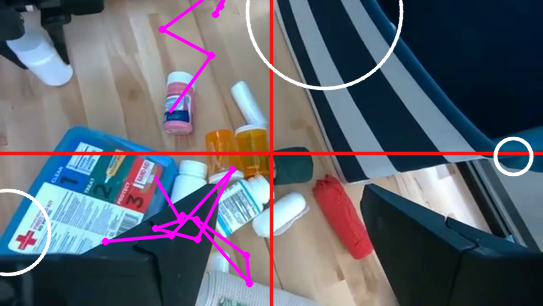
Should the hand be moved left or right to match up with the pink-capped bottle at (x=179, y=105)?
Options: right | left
left
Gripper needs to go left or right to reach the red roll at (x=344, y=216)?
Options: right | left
right
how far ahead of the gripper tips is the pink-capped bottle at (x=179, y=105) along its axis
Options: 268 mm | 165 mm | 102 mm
268 mm
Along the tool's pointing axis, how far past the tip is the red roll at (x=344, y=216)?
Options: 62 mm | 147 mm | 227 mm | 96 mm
227 mm
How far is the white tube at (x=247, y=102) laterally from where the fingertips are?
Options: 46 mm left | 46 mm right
46 mm left
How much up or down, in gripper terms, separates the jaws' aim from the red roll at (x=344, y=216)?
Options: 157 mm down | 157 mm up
157 mm down
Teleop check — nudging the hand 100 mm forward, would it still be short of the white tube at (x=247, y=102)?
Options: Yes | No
Yes
